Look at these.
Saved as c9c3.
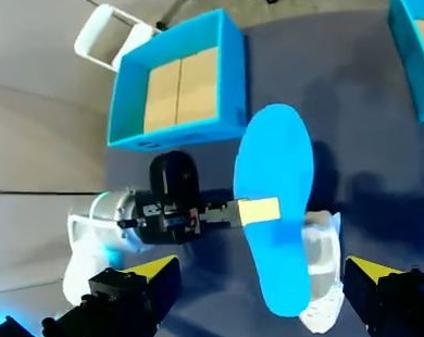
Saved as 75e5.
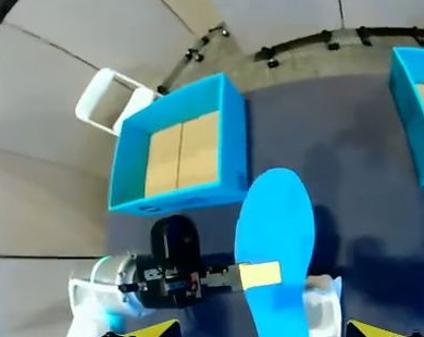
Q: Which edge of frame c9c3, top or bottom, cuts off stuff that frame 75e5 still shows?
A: top
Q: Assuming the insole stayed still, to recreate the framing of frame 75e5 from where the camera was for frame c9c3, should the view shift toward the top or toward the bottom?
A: toward the top
